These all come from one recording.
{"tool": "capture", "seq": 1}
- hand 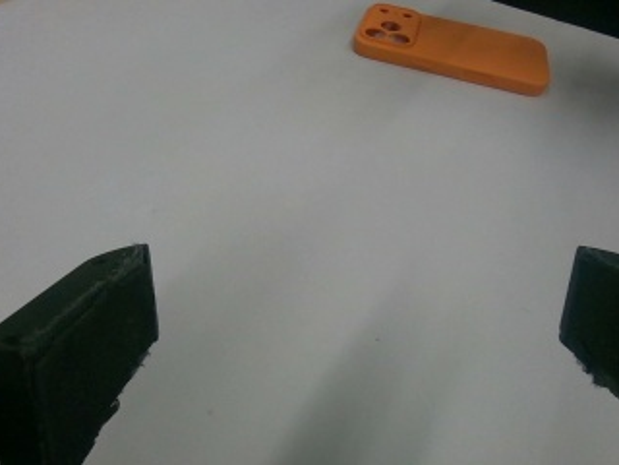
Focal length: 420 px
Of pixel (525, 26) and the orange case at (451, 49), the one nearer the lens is the orange case at (451, 49).
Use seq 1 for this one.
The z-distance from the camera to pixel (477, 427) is 16.3 cm.
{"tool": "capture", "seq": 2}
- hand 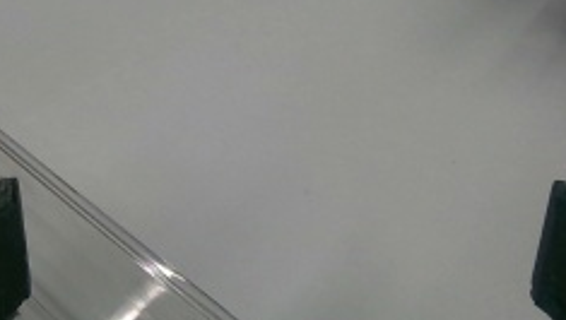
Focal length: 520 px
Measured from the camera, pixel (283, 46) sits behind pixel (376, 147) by 4.1 cm.
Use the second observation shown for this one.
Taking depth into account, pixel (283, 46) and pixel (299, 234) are 12.2 cm apart.
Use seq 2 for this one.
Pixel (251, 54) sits 28.2 cm from the camera.
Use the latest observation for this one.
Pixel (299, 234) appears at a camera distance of 20.8 cm.
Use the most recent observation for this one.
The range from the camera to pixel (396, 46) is 30.7 cm.
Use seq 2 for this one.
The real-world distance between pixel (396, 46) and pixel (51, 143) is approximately 19.5 cm.
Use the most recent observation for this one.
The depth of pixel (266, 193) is 21.9 cm.
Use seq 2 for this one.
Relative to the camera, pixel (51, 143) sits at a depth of 21.8 cm.
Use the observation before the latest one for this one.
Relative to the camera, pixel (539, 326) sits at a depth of 19.3 cm.
